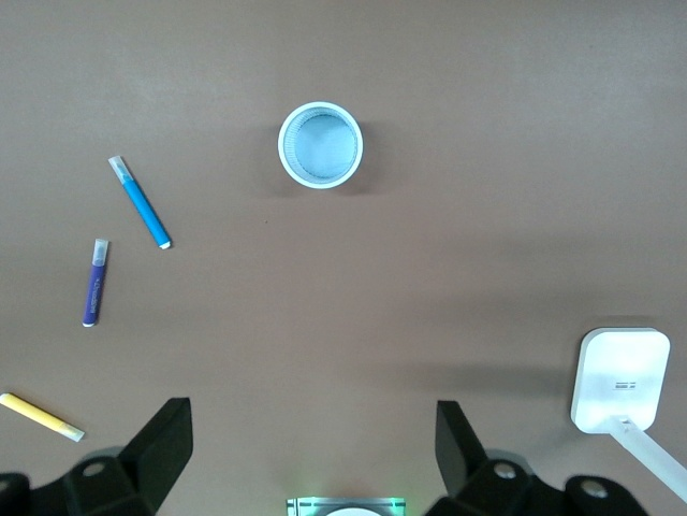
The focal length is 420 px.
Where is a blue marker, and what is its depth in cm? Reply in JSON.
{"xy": [163, 241], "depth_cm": 56.2}
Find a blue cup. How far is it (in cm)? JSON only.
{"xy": [320, 137], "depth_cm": 52.9}
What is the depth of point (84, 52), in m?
0.51
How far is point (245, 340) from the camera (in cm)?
60.7
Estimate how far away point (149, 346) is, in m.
0.61
